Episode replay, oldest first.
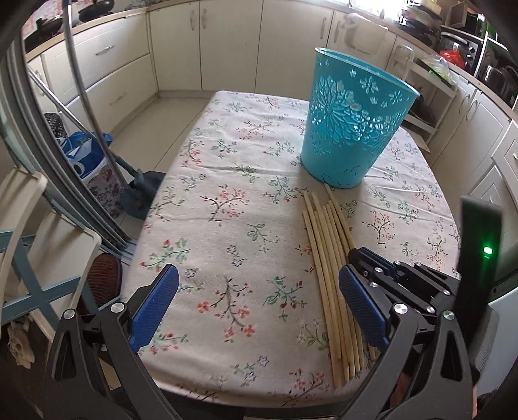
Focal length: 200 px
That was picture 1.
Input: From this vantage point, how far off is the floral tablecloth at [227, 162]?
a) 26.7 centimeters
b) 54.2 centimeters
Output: a
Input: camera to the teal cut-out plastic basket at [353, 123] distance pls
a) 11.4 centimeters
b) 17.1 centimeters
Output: b
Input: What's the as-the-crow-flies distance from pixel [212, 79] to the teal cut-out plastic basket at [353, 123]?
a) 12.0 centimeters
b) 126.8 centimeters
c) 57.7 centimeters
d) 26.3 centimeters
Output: b
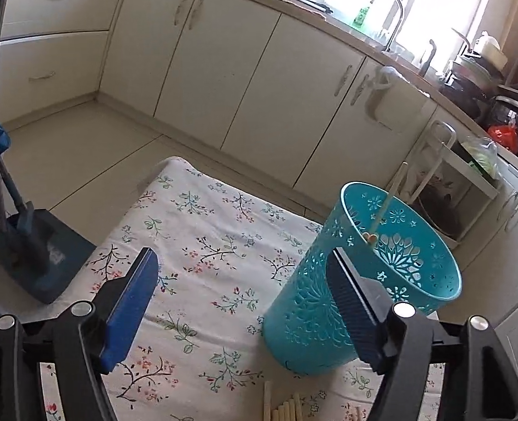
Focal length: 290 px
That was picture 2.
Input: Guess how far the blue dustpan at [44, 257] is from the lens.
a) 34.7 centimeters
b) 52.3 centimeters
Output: b
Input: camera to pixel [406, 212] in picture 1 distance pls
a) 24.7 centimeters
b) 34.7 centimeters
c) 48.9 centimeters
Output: a
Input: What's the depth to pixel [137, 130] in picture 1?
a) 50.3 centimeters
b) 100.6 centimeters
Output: b
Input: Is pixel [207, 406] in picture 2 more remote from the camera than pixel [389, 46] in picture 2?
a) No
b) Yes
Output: a
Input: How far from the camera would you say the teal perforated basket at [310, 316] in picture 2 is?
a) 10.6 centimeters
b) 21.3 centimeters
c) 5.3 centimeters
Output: b
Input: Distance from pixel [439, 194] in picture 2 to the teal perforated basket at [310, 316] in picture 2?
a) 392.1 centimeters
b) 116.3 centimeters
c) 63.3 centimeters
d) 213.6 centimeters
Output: b
